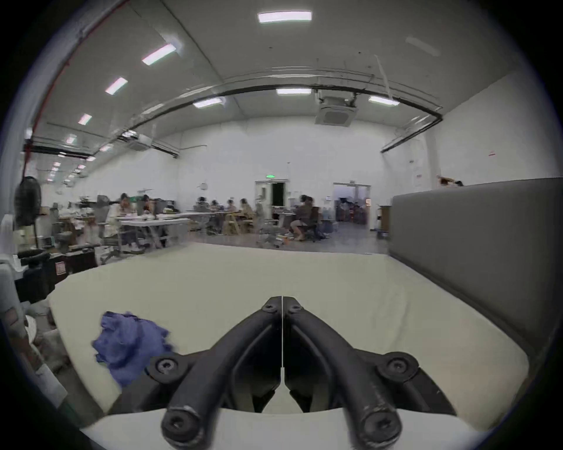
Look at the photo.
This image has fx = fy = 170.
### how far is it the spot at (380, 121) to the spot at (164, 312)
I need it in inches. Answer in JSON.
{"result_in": 364.5}

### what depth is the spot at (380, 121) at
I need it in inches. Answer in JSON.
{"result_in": 237.8}

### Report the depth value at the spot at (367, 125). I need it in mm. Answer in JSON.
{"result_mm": 6400}

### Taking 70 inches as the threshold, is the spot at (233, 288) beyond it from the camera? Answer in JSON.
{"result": false}

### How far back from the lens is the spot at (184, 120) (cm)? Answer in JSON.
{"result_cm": 631.1}

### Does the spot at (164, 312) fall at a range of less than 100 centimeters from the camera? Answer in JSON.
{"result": true}

